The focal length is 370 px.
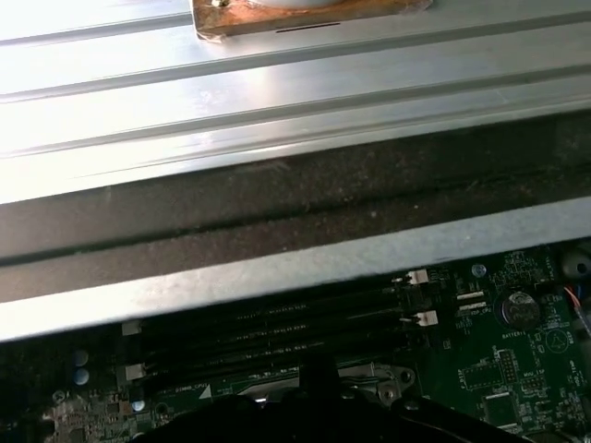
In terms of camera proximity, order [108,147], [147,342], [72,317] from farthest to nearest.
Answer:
[108,147] > [147,342] > [72,317]

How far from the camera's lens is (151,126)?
0.233 meters

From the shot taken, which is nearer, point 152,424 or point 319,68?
point 152,424

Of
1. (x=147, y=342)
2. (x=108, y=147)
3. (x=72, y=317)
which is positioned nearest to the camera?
(x=72, y=317)

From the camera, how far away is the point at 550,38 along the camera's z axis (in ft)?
0.808

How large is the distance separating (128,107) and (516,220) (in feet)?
0.798

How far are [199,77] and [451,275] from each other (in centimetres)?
19.8

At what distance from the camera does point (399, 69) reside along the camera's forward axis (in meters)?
0.241

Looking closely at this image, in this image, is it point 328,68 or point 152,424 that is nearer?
point 152,424

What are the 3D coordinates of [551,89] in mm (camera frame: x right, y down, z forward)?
(171, -91, 241)

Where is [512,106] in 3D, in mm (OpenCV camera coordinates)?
(143, -79, 238)

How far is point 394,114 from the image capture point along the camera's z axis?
23.5cm

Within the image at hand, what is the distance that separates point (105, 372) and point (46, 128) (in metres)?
0.159

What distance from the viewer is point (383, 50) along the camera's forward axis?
0.797 ft

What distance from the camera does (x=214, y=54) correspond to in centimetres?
24.1

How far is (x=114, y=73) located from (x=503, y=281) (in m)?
0.271

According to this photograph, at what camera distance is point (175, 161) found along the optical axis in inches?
9.03

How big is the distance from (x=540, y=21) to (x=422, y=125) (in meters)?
0.117

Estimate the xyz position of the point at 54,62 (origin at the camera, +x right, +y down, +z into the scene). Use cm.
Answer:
(-16.1, -10.9, 24.1)

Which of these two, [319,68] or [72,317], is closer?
[72,317]

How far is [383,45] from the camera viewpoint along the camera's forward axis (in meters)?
0.243

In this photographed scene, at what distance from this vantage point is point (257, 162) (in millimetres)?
51
